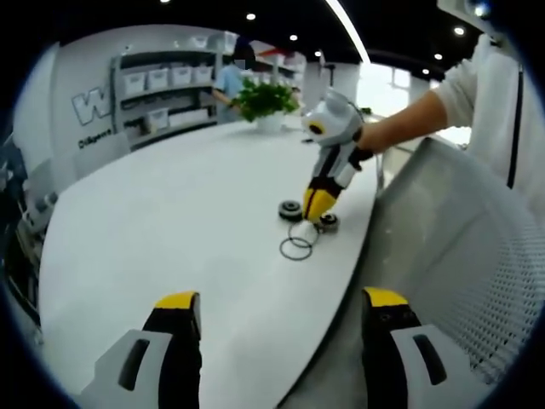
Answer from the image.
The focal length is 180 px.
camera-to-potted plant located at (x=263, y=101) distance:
79.1 cm
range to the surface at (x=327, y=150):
28.1 cm
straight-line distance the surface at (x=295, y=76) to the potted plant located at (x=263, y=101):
390.7 cm
